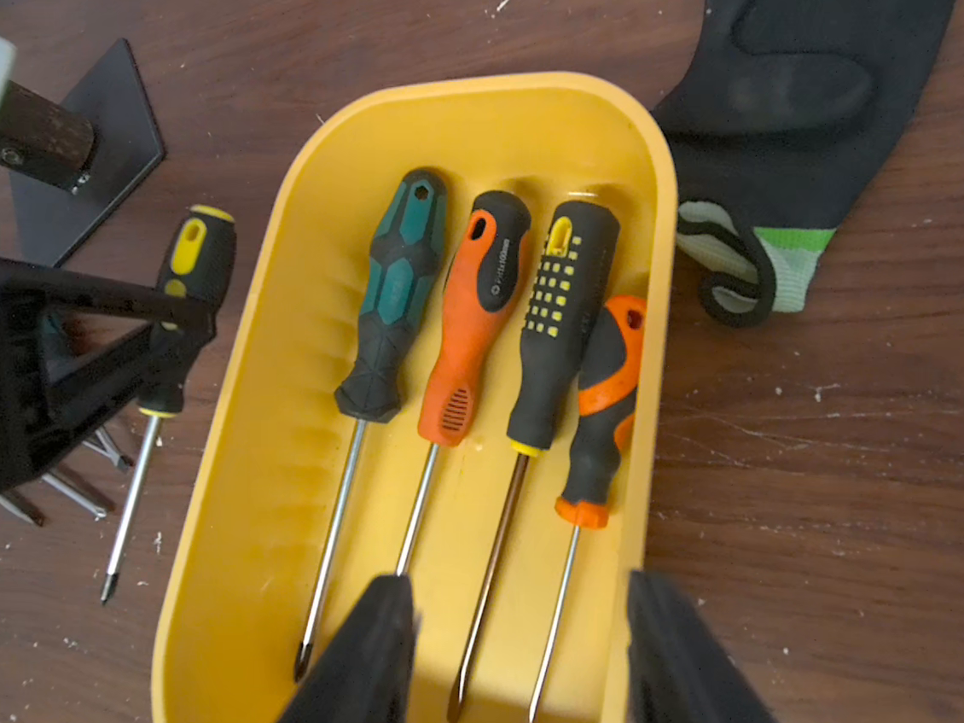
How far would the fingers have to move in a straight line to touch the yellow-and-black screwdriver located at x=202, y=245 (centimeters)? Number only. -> 21.2
